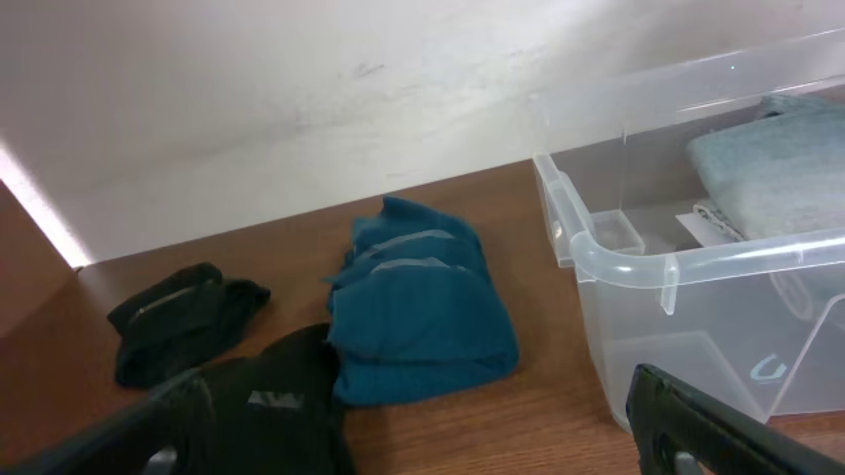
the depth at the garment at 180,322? The garment at 180,322 sits about 39.0cm away.
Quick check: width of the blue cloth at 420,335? Best guess: 11.6cm.
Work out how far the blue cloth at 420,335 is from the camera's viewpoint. 27.6cm or so.
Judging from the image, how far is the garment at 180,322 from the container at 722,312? Roughly 41.1cm in a straight line.
